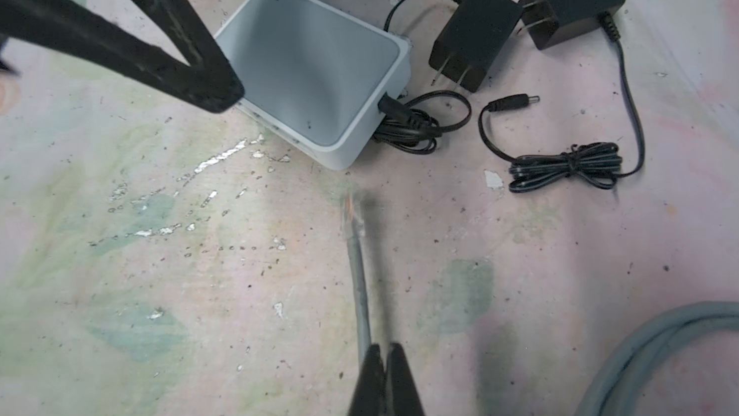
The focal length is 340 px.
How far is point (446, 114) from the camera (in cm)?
21.0
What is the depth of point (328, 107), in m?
0.165
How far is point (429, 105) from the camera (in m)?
0.211
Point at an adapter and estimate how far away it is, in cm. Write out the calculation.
Position in the image: (473, 37)
Edge pixels: (448, 21), (499, 51)
Span in the image = √((499 - 448)² + (51 - 21)²) = 59 px
True span ≈ 3.3 cm
Distance = focal length × true span / span in the image = 340 × 3.3 / 59 = 19.0 cm
